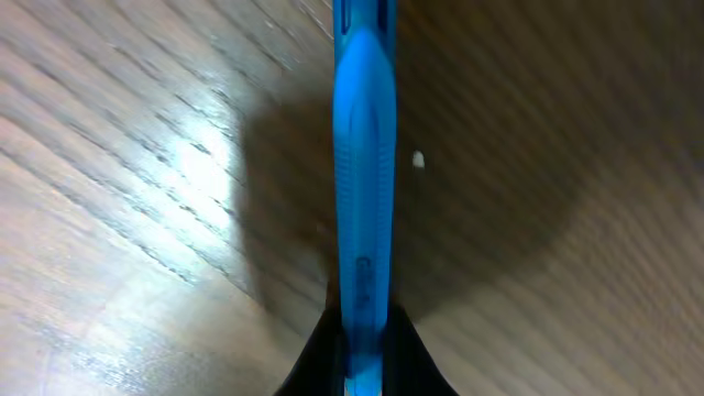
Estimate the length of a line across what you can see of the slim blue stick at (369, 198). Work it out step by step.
Physical size ~ 1.1 cm
Edge pixels: (336, 198), (393, 198)
Size in the image = 393 - 336 = 57 px
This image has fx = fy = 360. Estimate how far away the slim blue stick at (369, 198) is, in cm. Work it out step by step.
Depth = focal length * physical size / size in the image = 360 * 1.1 / 57 = 6.9 cm
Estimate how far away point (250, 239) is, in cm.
8.4
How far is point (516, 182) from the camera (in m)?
0.081
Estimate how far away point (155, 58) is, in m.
0.066
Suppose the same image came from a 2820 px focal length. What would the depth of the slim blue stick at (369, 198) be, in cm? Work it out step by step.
Depth = focal length * physical size / size in the image = 2820 * 1.1 / 57 = 54.4 cm
